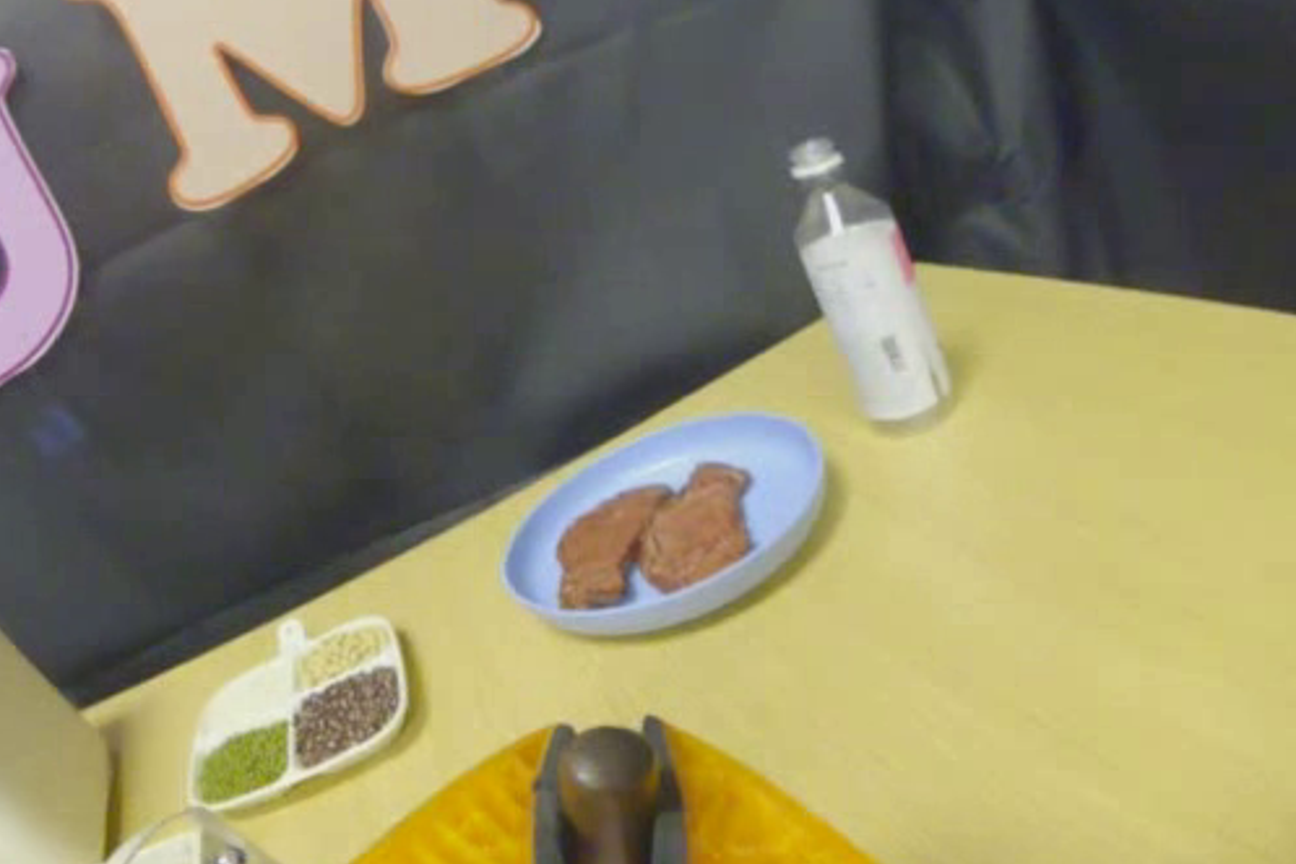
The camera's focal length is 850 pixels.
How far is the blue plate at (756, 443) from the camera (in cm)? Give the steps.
Physical size ~ 20.8 cm
Edge pixels: (511, 591), (823, 467)
Apparent size = sqrt((823 - 511)**2 + (591 - 467)**2) = 336 px
Distance = focal length * physical size / apparent size = 850 * 20.8 / 336 = 52.6 cm
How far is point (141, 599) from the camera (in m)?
0.743
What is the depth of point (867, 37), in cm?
78.0
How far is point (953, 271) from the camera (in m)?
0.715
